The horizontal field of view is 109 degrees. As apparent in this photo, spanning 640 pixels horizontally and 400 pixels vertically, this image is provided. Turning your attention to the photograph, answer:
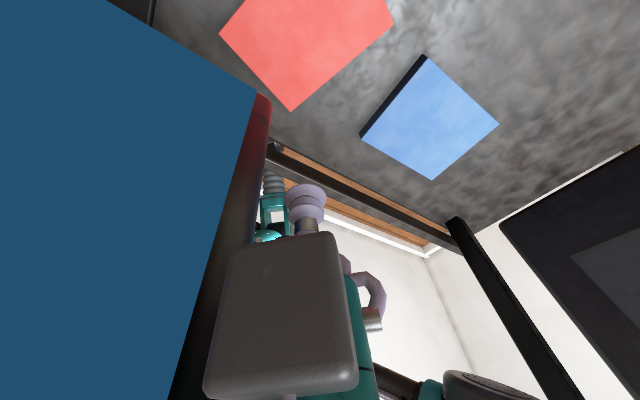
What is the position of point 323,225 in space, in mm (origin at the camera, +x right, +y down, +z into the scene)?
(28, 203, 1834)

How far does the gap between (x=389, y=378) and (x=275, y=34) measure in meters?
0.508

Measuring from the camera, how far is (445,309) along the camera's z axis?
2.076m

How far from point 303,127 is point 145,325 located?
0.456 meters

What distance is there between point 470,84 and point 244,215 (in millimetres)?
516

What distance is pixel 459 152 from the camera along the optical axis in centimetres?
53.7

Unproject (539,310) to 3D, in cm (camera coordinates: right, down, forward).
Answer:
(150.1, 75.6, 157.6)

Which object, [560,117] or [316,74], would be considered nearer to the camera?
[316,74]

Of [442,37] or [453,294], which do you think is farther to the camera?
[453,294]

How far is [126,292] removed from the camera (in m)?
0.084

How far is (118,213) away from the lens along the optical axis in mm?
99

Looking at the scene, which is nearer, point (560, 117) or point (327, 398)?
point (327, 398)

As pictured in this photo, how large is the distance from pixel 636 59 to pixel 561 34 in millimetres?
194

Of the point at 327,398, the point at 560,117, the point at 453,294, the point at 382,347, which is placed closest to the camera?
the point at 327,398

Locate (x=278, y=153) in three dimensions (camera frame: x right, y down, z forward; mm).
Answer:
(-93, -104, 517)

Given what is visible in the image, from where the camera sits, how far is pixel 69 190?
94mm

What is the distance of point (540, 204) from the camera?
76.1cm

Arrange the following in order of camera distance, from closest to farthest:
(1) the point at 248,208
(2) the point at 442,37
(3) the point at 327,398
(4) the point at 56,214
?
(3) the point at 327,398 → (4) the point at 56,214 → (1) the point at 248,208 → (2) the point at 442,37

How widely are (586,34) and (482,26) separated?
0.201 meters

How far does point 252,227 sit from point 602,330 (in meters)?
0.905

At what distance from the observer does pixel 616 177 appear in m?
0.642

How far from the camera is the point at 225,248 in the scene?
13.6 cm

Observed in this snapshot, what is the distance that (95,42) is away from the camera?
0.157 metres
